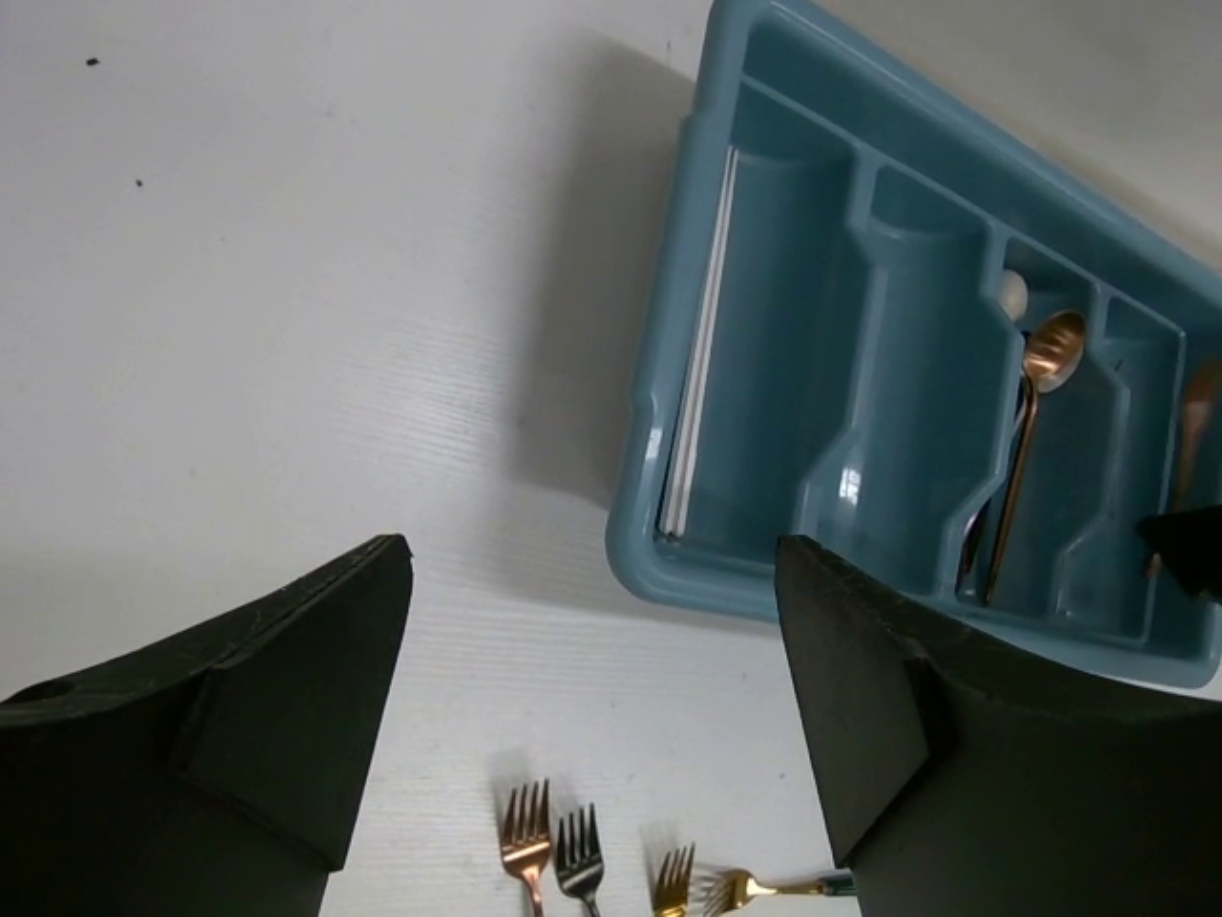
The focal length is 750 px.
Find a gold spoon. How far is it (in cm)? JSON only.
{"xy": [1058, 342], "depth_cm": 51.4}
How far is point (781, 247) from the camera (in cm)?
44.9
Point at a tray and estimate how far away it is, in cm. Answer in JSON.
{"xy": [829, 363], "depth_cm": 41.2}
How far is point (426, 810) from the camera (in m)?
0.37
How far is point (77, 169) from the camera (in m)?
0.30
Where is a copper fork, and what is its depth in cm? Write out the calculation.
Position in the image: (527, 816)
Opposite edges: (501, 849), (550, 849)
Apparent span = 550 - 501 = 49 px
Physical span ≈ 2.6 cm
Depth = focal length × physical span / apparent span = 750 × 2.6 / 49 = 39.8 cm
